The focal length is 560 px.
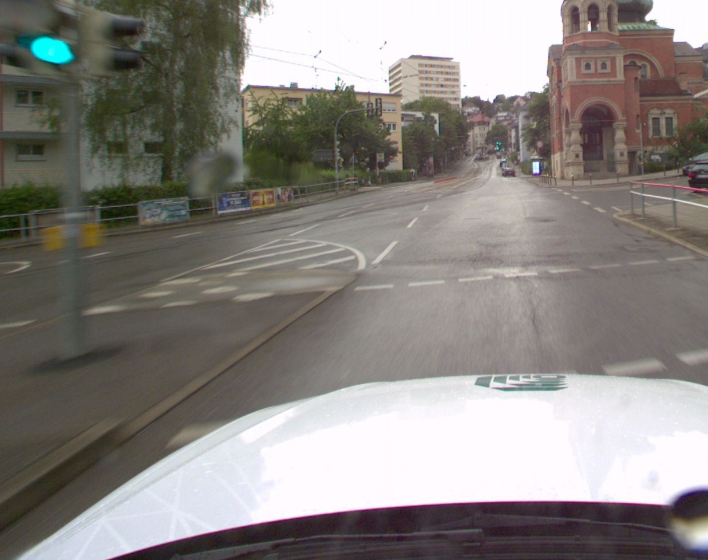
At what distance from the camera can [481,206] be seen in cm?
2005

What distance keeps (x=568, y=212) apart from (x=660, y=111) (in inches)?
1345

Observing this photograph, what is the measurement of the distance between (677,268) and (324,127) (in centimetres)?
4919

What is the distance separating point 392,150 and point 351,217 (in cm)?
4773

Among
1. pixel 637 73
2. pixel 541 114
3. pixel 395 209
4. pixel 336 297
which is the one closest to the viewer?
pixel 336 297

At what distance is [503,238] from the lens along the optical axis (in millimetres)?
11558

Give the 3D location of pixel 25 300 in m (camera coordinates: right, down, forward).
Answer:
(-4.05, 0.13, 8.93)

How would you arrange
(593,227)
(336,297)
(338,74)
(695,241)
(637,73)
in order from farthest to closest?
(338,74)
(637,73)
(593,227)
(695,241)
(336,297)

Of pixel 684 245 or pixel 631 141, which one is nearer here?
pixel 684 245

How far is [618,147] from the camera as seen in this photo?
39.7 m

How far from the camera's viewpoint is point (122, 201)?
25.7 meters

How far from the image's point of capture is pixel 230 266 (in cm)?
1025

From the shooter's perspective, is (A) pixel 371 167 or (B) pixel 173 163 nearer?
(B) pixel 173 163

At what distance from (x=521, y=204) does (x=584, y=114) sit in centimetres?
2966

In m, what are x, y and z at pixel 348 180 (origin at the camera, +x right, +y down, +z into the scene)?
(-0.29, -8.64, 50.76)

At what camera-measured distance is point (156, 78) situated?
27.2 meters

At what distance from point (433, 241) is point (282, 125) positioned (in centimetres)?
5239

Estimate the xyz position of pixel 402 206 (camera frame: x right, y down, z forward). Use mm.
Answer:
(1977, -2836, 22581)

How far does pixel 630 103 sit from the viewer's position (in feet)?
134

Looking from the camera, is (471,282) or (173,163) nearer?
(471,282)

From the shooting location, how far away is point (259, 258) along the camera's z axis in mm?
11112

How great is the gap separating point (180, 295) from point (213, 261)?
3.34m

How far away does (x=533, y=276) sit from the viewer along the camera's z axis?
7.44 m
